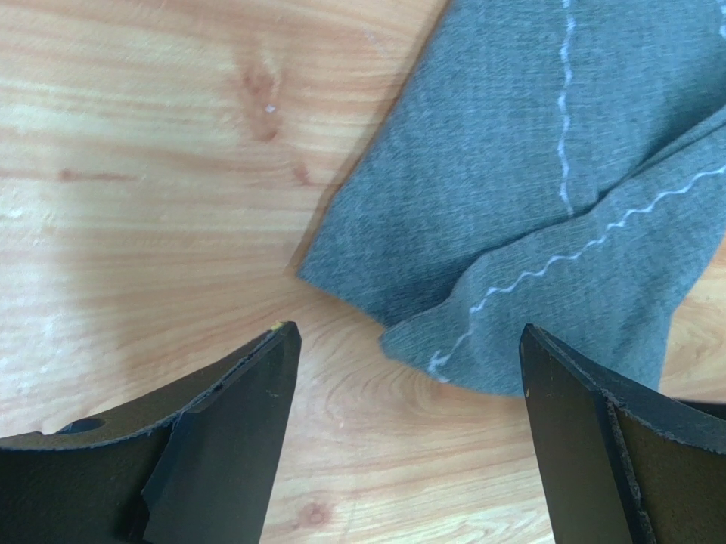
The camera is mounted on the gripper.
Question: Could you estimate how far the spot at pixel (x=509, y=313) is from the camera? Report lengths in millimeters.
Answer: 229 mm from the camera.

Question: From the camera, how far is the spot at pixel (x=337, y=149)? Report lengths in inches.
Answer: It's roughly 7.9 in from the lens.

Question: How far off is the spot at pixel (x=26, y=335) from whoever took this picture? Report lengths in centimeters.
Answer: Depth: 16.3 cm.

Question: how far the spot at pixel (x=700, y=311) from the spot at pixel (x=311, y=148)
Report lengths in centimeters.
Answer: 29.1 cm or so.

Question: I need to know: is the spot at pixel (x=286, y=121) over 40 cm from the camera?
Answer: No.

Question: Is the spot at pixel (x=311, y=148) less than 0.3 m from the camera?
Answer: Yes.

